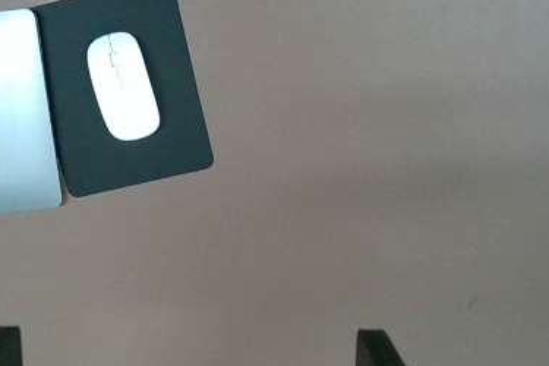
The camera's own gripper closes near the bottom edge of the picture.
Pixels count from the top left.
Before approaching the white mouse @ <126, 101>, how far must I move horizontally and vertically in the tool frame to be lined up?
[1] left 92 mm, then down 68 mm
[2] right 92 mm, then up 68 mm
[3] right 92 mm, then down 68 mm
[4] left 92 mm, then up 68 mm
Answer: 4
